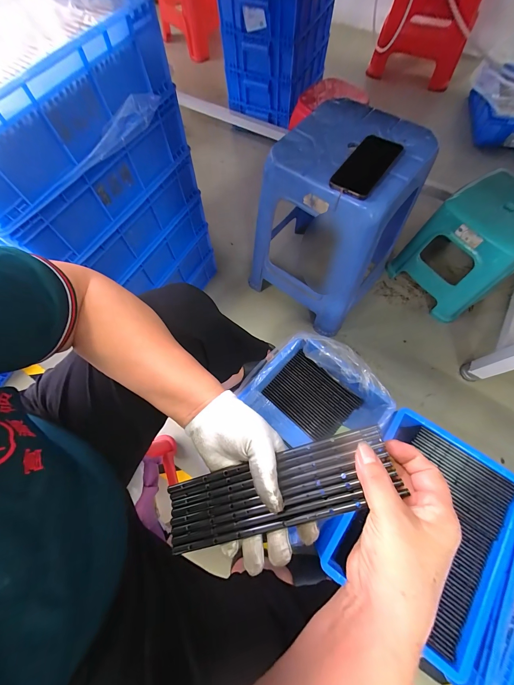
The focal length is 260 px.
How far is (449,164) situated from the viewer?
1258mm

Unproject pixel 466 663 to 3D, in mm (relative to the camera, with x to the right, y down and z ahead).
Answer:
(398, 611, 486)

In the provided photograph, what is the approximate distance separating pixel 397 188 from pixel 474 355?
2.013 ft

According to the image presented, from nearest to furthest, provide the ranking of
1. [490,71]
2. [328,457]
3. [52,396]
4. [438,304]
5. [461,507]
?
[328,457] → [52,396] → [461,507] → [438,304] → [490,71]

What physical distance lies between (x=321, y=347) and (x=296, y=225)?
493mm

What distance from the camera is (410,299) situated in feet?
2.888

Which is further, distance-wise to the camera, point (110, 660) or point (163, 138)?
point (163, 138)

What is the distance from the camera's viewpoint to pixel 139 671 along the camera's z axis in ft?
0.796

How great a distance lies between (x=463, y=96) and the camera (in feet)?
3.892

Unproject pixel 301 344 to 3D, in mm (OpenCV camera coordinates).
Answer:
(125, 8, 737)

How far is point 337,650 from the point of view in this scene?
0.559 ft

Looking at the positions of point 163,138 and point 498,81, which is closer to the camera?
point 163,138

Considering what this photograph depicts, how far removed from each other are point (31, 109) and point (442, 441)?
37.36 inches

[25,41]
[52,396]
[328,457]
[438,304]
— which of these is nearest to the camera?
[328,457]

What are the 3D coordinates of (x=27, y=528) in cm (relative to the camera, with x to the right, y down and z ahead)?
(-15.3, 12.3, 16.8)

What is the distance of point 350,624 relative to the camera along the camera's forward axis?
175 mm

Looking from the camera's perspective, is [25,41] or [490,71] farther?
[490,71]

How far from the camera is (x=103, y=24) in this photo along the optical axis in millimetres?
357

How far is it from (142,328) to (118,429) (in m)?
0.167

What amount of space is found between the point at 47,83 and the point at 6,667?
1.808 ft

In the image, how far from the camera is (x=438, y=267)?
3.182ft

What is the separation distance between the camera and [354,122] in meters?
0.560

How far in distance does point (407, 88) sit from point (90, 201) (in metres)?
1.647
